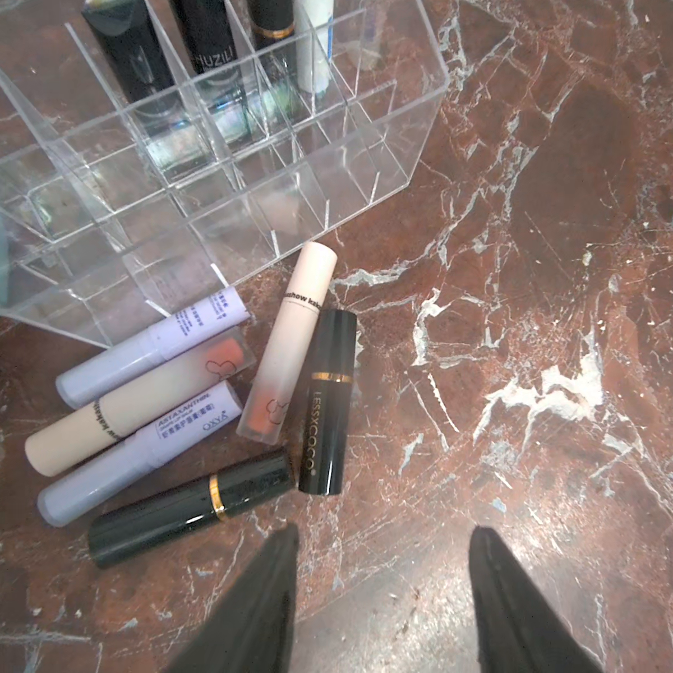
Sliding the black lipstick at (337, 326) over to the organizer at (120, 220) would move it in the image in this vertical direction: up.
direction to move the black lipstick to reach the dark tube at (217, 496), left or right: left
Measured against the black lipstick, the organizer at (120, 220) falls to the left in the image.
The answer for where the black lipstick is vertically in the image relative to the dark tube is up.
